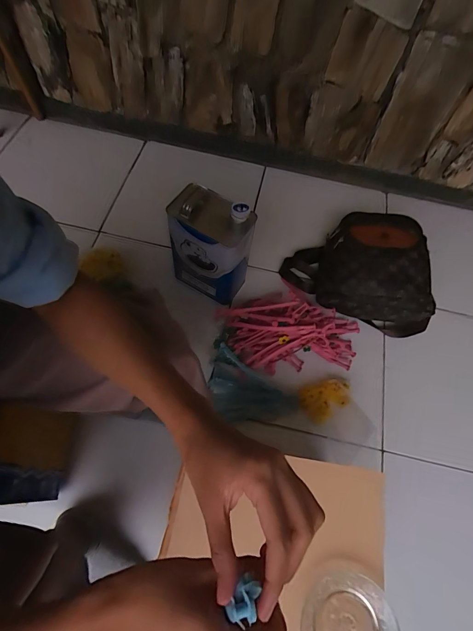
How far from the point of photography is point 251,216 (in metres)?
0.683

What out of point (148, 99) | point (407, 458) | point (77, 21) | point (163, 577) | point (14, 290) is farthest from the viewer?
point (148, 99)

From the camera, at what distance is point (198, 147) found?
3.456ft

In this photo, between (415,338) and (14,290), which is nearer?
(14,290)

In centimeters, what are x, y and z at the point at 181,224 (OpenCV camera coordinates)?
(-11.0, -17.9, 67.6)

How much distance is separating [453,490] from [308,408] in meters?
0.347

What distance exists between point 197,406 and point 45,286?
17.1 centimetres

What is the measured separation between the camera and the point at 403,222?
2.691 ft

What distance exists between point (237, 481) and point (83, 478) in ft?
1.825

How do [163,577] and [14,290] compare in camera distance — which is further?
[14,290]

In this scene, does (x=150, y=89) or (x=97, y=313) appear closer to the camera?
(x=97, y=313)

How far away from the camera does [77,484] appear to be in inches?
25.53

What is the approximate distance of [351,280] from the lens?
2.579 ft

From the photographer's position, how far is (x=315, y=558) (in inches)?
17.15

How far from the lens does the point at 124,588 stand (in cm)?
22.5

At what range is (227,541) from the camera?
21.9cm

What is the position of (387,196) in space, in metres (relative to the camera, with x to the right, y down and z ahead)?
(0.478, -0.376, 1.082)

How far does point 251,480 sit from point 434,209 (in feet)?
3.709

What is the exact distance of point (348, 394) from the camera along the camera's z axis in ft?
2.474

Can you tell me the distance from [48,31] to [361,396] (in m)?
1.190

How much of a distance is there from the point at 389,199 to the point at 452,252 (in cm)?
27.2

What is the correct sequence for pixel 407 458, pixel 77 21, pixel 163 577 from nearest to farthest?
pixel 163 577
pixel 407 458
pixel 77 21

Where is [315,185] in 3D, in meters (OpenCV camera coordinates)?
(0.246, -0.402, 1.059)
